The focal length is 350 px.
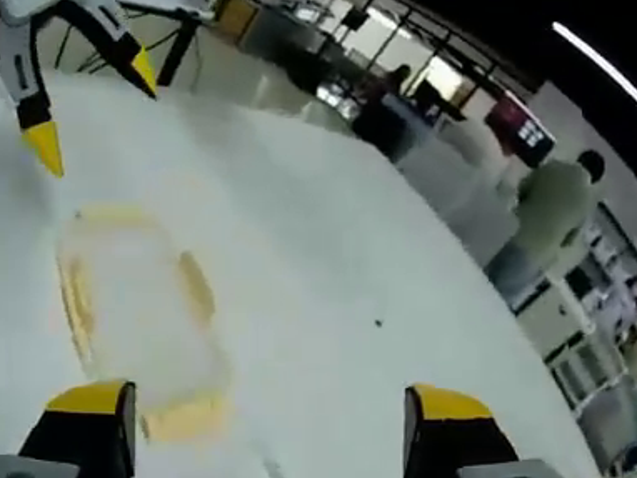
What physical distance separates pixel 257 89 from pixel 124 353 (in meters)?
3.83

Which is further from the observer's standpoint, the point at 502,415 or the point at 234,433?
the point at 502,415

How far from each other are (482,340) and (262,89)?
3738 mm

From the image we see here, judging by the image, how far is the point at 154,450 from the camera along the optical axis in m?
0.18

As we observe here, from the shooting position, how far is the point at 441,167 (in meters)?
1.26

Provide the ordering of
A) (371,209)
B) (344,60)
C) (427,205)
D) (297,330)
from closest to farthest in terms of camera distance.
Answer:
(297,330)
(371,209)
(427,205)
(344,60)

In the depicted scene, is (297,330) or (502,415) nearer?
(297,330)

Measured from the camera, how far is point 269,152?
0.59 meters

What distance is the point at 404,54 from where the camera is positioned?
5122mm

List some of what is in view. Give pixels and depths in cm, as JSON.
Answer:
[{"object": "container", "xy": [140, 312], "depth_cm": 24.3}]

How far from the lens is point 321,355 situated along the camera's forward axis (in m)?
0.33

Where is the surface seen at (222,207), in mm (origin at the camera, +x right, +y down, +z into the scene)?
(-111, -37, 401)

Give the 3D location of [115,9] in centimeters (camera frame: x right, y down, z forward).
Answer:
(-15.5, -18.9, 20.5)

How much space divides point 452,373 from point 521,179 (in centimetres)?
230.5

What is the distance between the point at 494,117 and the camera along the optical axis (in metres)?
2.73

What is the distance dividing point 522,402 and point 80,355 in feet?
2.34

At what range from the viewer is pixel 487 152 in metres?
2.16

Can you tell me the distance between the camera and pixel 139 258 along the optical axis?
27.6 centimetres
